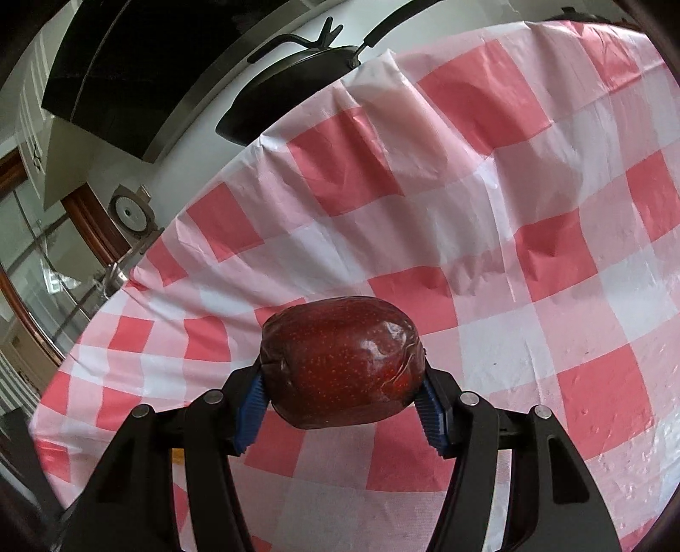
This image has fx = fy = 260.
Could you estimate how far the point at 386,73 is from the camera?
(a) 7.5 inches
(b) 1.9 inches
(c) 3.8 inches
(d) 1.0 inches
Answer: (c)
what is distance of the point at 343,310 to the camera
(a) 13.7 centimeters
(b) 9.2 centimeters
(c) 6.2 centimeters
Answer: (b)
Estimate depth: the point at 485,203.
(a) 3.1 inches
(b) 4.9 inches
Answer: (b)
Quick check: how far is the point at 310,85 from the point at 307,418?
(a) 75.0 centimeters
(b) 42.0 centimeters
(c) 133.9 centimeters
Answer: (b)
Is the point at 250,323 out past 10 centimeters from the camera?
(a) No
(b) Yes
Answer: (b)
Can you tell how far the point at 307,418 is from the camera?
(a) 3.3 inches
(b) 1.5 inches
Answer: (a)
